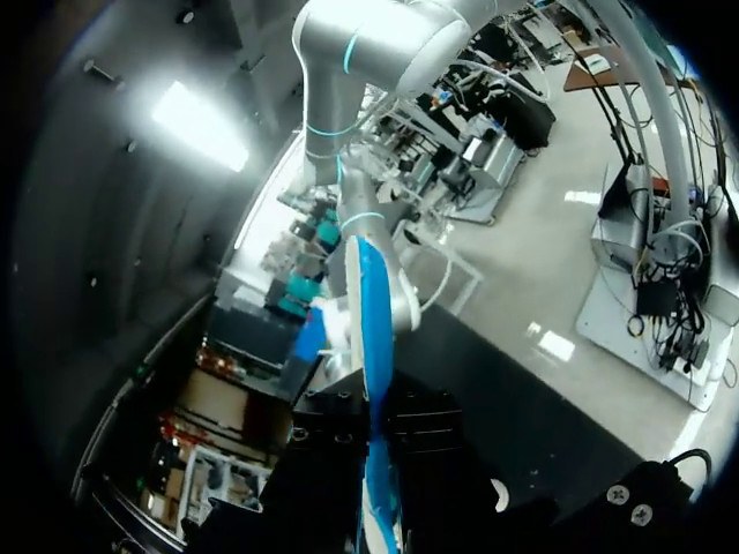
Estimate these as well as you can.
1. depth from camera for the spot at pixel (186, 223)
Maybe 3.18 metres.
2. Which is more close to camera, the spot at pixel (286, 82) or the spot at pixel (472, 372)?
The spot at pixel (472, 372) is nearer.
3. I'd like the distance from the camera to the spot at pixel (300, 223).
Approximately 4.29 metres.
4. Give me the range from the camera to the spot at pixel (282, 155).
About 4.42 metres from the camera.
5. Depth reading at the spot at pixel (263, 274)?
4.87 metres, roughly.
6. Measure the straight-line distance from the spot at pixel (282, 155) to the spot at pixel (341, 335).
Roughly 5.28 metres in a straight line.
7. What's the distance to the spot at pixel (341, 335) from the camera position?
Close to 0.41 metres.
